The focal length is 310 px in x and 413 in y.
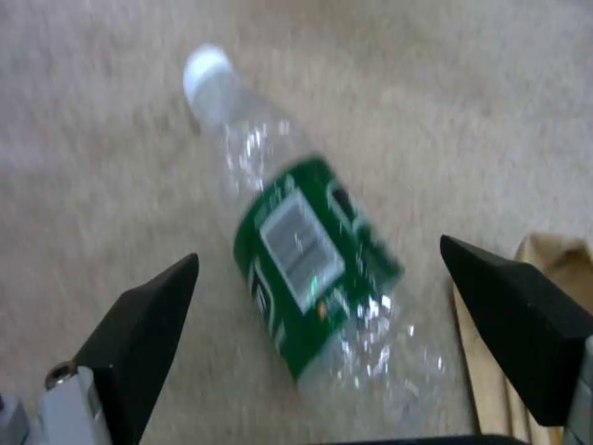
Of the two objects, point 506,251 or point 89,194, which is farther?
point 506,251

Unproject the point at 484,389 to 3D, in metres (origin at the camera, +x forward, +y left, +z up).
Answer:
(0.164, -0.102, -0.070)

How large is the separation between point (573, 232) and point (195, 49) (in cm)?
32.6

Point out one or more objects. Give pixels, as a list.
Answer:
- bottle [309,259]

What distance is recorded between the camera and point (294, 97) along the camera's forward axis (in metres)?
0.226

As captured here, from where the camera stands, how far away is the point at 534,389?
81 mm

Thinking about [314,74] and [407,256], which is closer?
[407,256]

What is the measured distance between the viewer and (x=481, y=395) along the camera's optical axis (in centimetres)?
16.4

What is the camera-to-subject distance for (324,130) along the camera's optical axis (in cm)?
22.2

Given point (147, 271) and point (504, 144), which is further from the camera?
point (504, 144)

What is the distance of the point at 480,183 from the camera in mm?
247

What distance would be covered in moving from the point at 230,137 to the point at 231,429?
12.0 centimetres

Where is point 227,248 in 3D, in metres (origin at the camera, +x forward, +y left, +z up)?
(0.171, 0.039, -0.012)

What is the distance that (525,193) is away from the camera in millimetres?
258

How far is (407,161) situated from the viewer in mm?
233

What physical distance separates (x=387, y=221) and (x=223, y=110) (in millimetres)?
121

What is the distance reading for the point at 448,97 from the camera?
277 millimetres

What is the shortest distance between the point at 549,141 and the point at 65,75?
1.329 ft
